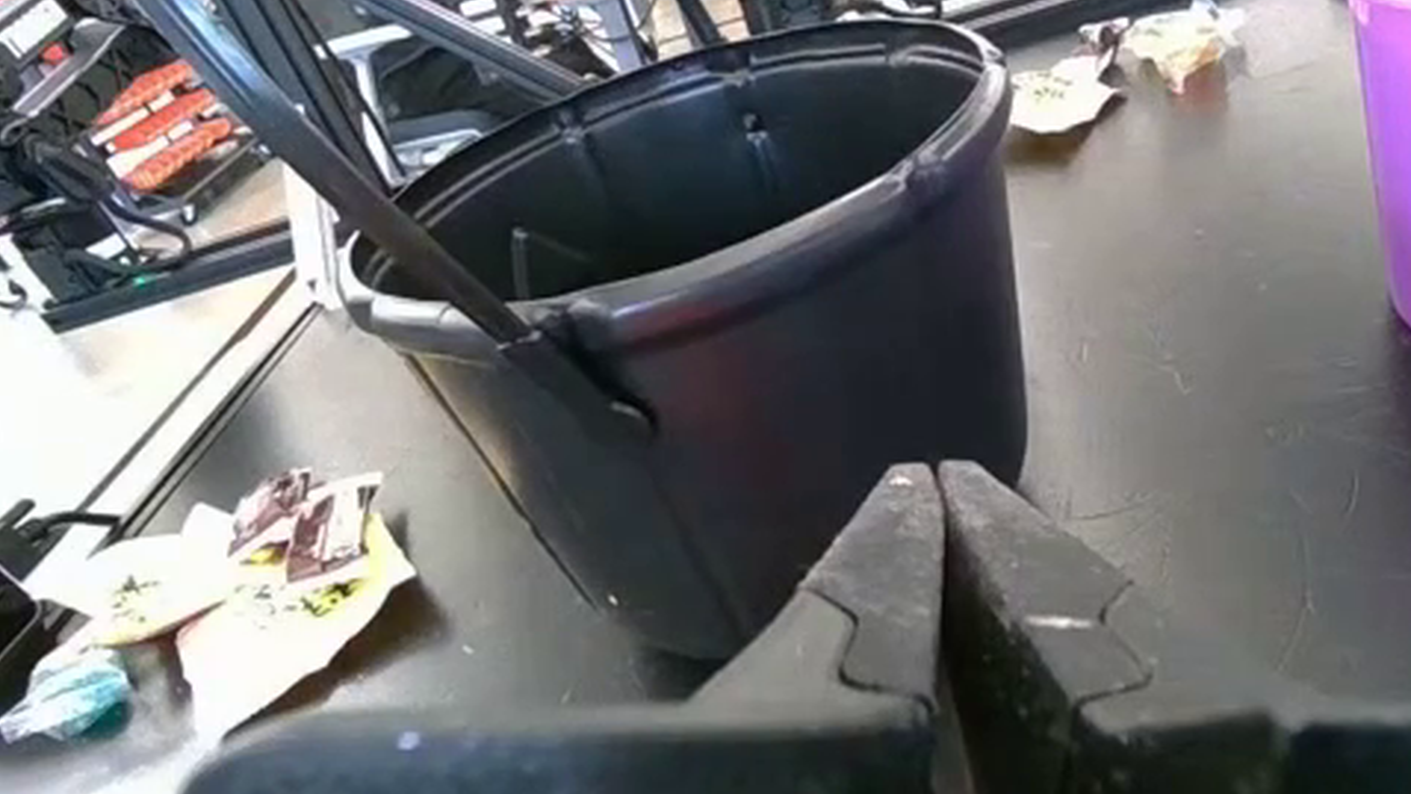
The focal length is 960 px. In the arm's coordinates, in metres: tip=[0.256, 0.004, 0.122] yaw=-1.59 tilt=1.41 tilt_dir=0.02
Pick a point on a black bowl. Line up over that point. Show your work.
Black bowl: pixel (727, 273)
Going straight down, the gripper lands: below the picture
Gap right in the picture ≈ -0.030 m
Gap up in the picture ≈ 0.074 m
Picture right, in the arm's axes = (cos(yaw), sin(yaw)) = (cos(-1.59), sin(-1.59)) = (-0.019, -1.000)
Picture up, in the arm's axes = (-sin(yaw), cos(yaw)) = (1.000, -0.019)
Move = gap right · picture right + gap up · picture up = -0.030 · (-0.019, -1.000) + 0.074 · (1.000, -0.019) = (0.075, 0.029) m
New position = tip + move = (0.256, 0.004) + (0.075, 0.029) = (0.331, 0.033) m
Distance to move = √(0.075² + 0.029²) = 0.080 m
Already lined up (within 0.02 m)? 0.080 ≥ 0.02, so no
